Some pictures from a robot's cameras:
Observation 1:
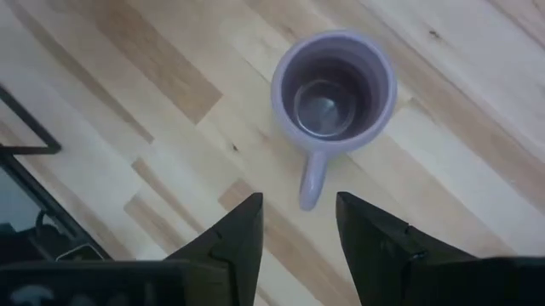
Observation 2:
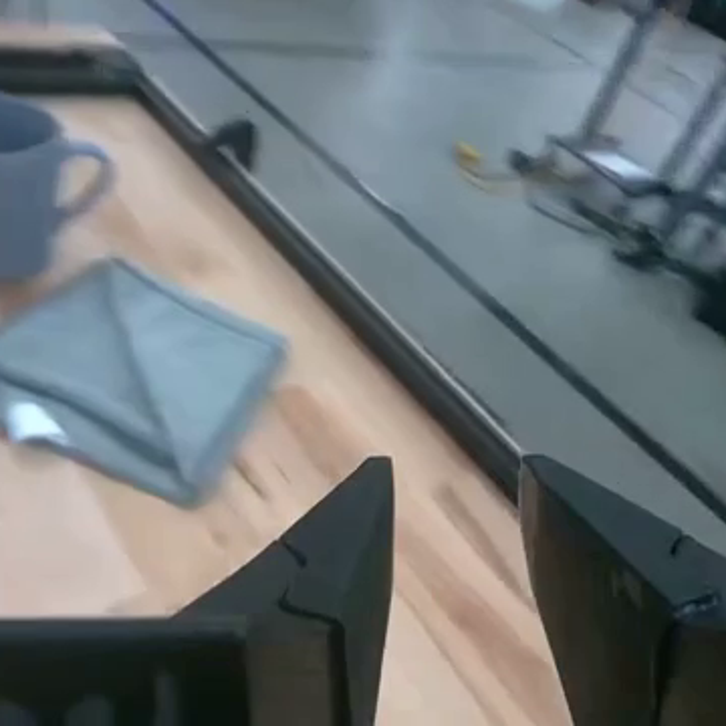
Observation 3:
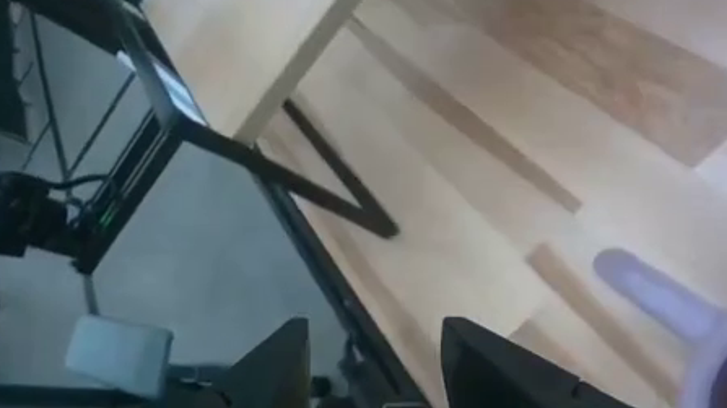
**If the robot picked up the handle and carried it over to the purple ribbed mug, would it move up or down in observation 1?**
up

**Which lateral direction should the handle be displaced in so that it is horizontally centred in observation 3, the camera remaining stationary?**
left

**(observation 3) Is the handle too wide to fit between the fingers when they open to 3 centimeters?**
no

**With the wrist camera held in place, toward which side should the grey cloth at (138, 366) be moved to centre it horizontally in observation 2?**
right

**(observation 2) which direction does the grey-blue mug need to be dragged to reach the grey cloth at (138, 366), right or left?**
right

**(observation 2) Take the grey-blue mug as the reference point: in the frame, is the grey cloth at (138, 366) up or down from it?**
down

